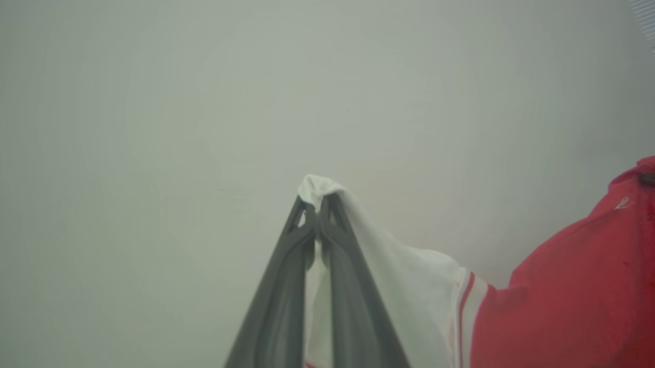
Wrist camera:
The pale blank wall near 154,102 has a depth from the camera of 29.8 centimetres.
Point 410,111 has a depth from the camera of 34.0 centimetres.
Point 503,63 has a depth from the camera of 33.2 centimetres.
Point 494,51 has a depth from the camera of 33.1 centimetres.
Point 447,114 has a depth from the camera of 34.2 centimetres.
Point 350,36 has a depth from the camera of 32.1 centimetres.
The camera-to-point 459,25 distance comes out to 32.7 centimetres.
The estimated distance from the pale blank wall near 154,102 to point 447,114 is 37.9 centimetres.
